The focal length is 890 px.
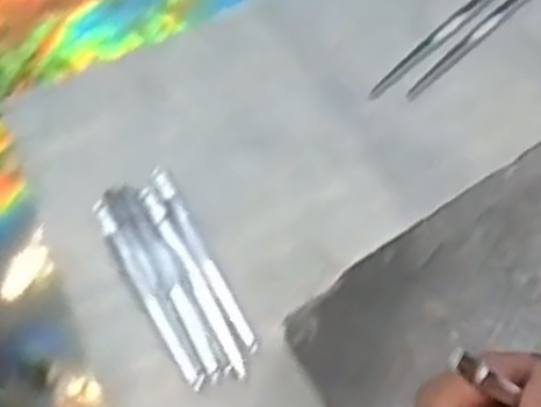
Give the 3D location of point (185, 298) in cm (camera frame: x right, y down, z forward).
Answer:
(-4.0, 4.5, 44.8)

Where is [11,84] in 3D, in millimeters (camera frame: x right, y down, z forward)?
(-139, -66, 507)

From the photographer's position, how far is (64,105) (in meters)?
0.489

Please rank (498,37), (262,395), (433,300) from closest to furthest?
(433,300), (262,395), (498,37)

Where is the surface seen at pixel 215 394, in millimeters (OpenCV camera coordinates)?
(-24, 89, 433)

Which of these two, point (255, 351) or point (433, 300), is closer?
point (433, 300)

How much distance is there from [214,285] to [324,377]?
3.68 inches

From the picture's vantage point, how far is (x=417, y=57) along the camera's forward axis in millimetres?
478

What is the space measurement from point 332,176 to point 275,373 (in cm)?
10.3

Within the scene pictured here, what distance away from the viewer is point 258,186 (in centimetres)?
46.8

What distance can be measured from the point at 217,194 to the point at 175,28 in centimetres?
10.6

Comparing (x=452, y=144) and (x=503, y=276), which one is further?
(x=452, y=144)

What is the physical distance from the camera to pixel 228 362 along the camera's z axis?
1.429ft

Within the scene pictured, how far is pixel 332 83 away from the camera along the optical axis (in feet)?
1.577

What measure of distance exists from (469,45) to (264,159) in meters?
0.128

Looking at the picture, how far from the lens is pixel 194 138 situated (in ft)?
1.564

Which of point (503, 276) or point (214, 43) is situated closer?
point (503, 276)

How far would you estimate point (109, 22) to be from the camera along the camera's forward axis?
50.5 cm

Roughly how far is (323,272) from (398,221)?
46 mm

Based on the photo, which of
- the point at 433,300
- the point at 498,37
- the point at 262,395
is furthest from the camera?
the point at 498,37

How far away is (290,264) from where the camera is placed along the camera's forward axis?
0.454 meters

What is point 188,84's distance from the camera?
481mm

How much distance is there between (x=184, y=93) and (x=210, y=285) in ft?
0.343
